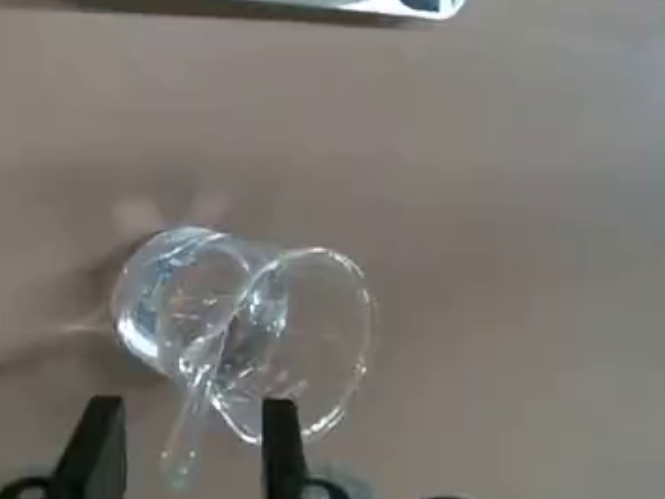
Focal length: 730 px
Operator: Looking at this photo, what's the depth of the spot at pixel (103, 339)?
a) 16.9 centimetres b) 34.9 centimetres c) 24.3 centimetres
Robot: c
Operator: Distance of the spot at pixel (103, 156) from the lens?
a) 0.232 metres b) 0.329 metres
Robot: a
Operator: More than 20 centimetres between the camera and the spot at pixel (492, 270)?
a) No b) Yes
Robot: b
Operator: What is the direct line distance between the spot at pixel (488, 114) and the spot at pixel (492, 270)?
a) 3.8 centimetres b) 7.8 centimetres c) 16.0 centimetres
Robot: b
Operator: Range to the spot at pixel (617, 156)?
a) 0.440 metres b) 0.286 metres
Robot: a
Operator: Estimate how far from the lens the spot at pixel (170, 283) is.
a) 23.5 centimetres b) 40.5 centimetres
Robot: a
